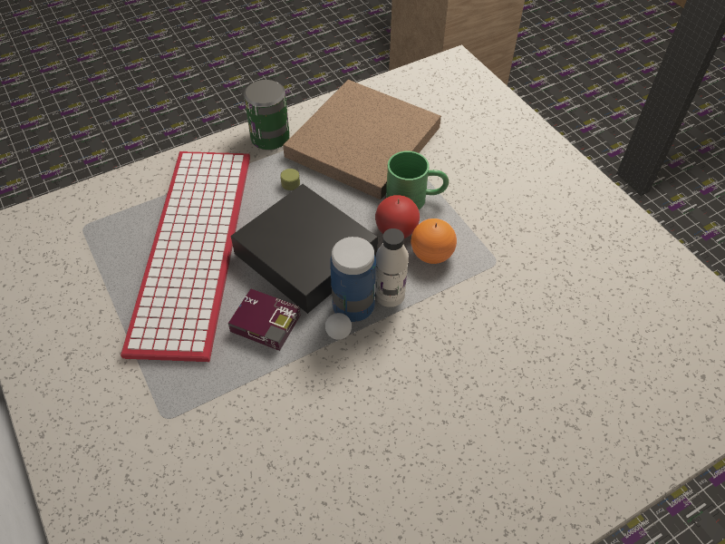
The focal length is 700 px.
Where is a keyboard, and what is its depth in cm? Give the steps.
Position in the image: (188, 260)
Opposite edges: (152, 249), (228, 264)
Size in the image = √((228 - 152)² + (264 - 249)²) = 77 px
Actual size ≈ 13.0 cm
Depth = focal length · actual size / size in the image = 700 · 13.0 / 77 = 118.2 cm
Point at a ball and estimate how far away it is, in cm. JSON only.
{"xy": [338, 325], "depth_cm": 103.5}
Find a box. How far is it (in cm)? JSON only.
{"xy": [361, 136], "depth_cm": 129.5}
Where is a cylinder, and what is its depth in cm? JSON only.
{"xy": [290, 179], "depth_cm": 123.7}
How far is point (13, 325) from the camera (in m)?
1.077
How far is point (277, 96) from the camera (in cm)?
124.2
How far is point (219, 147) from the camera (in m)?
1.322
